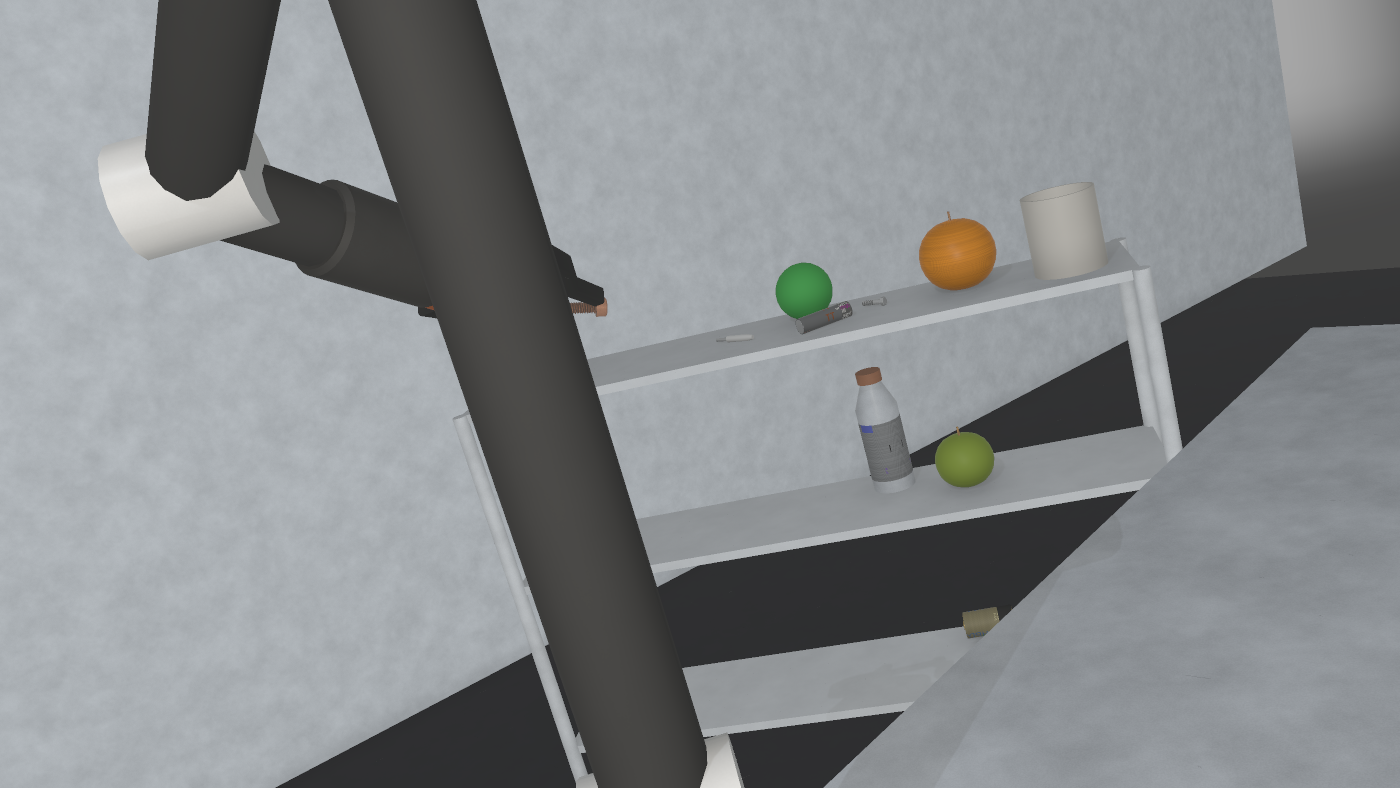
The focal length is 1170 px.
Q1. Estimate how far the surface at (x=646, y=574) lies from the surface at (x=204, y=255) in the physical scene. In cm, please.
A1. 231 centimetres

Q2. The surface at (x=639, y=787) is how far from the camera (cm)?
A2. 42 centimetres

Q3. How far back from the lens is the surface at (x=204, y=255) (cm)?
A3. 245 centimetres

Q4. Which object has the greater depth, the surface at (x=646, y=574) or the surface at (x=397, y=209)?
A4. the surface at (x=397, y=209)

Q5. Compute the depth of the surface at (x=387, y=474) in camera coordinates. In cm, please.
A5. 269 centimetres

